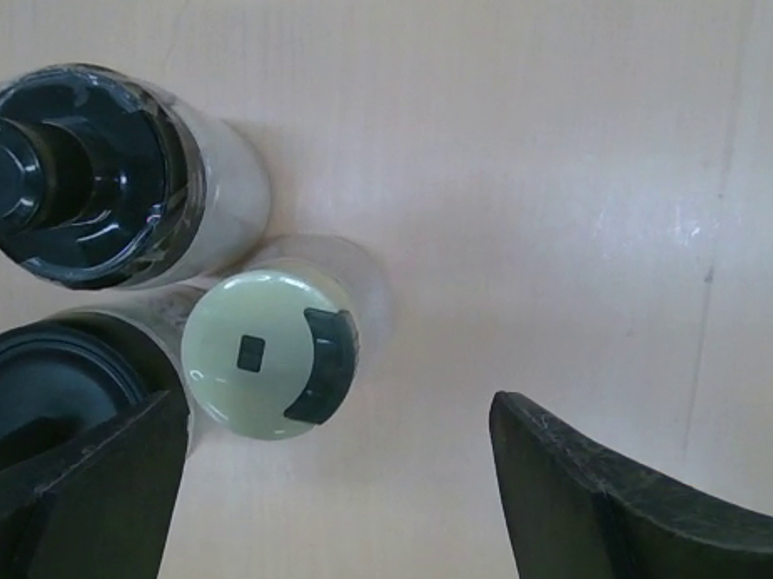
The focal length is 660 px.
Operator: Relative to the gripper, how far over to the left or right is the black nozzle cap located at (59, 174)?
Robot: Left: 5.9 cm
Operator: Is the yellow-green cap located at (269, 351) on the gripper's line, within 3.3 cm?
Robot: Yes
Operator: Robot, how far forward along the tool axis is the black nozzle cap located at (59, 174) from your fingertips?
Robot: 3.2 cm
